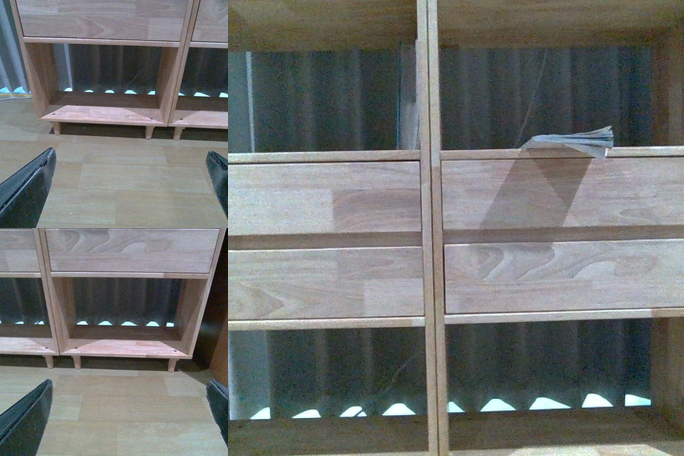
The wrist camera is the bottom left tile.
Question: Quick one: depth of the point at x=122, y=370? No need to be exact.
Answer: 90 centimetres

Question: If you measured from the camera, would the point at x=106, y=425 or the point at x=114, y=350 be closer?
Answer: the point at x=106, y=425

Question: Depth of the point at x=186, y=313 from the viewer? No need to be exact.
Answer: 89 centimetres

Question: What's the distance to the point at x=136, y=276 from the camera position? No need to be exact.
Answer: 67 centimetres

